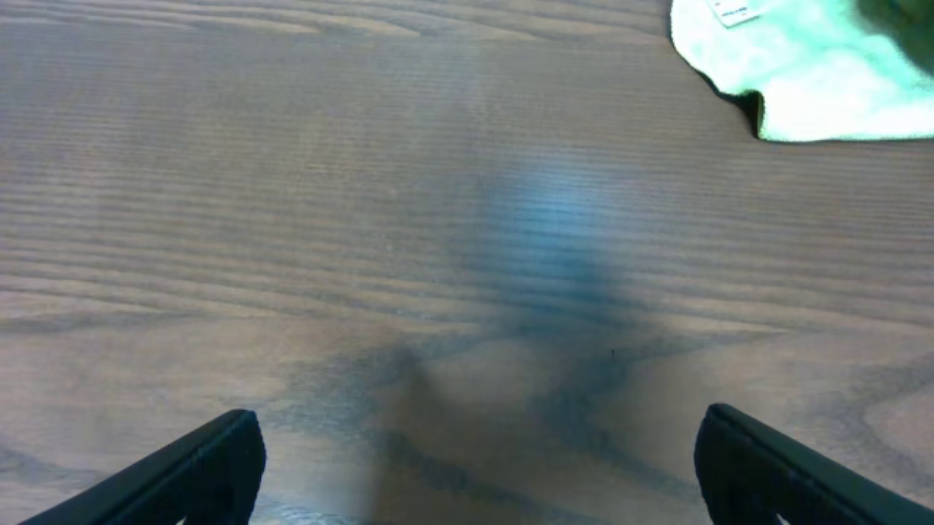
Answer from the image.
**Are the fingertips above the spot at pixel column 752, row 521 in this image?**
yes

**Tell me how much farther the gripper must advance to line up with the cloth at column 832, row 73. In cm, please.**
approximately 22 centimetres

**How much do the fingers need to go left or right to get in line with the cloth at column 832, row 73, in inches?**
right by 8 inches

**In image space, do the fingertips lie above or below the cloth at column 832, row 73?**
below

